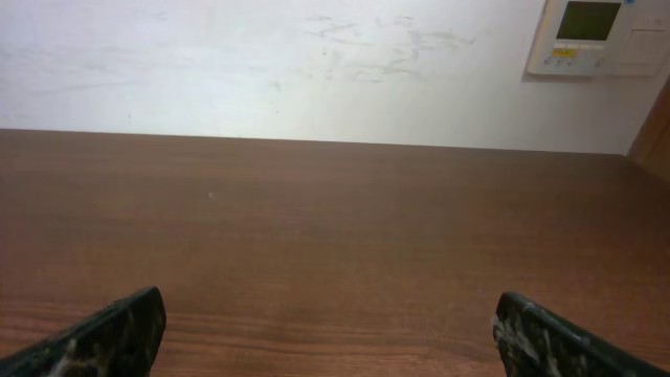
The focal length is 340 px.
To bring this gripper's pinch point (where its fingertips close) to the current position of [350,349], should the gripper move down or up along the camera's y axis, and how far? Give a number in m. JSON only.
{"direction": "down", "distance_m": 0.094}

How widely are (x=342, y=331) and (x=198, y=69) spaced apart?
1.578 ft

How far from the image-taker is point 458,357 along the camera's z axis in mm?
266

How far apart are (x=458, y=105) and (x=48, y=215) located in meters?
0.614

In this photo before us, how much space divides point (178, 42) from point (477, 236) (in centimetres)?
52.9

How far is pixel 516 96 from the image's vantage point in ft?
1.906

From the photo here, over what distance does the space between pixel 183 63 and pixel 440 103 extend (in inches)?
17.22

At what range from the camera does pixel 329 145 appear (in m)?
0.614

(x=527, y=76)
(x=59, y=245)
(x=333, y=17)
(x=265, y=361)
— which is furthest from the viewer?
(x=527, y=76)

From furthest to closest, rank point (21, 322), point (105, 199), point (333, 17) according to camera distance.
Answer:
point (333, 17) → point (105, 199) → point (21, 322)

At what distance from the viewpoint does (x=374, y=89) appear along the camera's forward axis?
0.577 metres

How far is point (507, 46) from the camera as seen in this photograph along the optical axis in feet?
1.769

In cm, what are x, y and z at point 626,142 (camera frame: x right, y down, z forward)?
(54.4, -8.2, 62.2)

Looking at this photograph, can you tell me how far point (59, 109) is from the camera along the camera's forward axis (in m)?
0.599

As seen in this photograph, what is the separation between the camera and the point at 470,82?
1.868ft

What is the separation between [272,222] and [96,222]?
0.204 metres

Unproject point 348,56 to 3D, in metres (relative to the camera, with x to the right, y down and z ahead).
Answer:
(0.026, -0.212, 0.550)

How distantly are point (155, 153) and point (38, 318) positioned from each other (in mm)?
324

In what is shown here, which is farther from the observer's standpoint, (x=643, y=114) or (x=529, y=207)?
(x=643, y=114)

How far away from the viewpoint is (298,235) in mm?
390

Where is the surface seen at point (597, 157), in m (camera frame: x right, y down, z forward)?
(0.490, -0.055, 0.621)

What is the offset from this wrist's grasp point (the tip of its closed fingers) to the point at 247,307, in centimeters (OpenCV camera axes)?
(-7.4, 7.1, 20.5)

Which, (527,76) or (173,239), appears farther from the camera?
(527,76)

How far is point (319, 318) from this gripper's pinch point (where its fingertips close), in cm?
21.3

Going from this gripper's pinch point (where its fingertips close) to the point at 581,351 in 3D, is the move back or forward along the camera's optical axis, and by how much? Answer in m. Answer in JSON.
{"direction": "back", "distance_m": 0.030}

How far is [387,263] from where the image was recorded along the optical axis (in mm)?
356

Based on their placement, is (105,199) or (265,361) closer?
(265,361)
